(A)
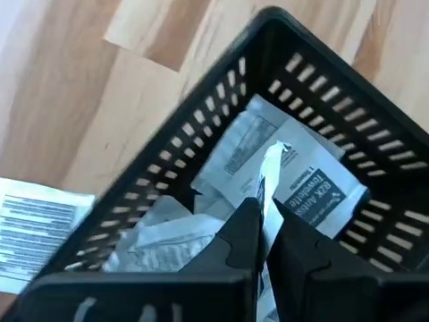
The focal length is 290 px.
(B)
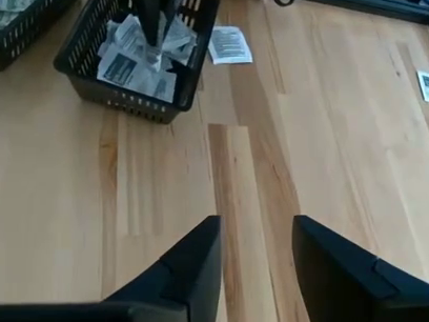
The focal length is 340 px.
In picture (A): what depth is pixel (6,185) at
About 15.8cm
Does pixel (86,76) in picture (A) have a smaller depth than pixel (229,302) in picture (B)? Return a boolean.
True
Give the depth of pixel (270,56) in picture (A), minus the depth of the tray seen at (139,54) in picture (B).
-22.2cm
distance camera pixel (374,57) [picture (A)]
About 16.4cm
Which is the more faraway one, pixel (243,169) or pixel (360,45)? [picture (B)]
Pixel (360,45)
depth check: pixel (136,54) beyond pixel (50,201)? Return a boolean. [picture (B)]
True
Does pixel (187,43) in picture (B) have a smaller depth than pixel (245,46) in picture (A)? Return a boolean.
False
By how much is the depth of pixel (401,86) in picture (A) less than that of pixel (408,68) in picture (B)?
32.7cm
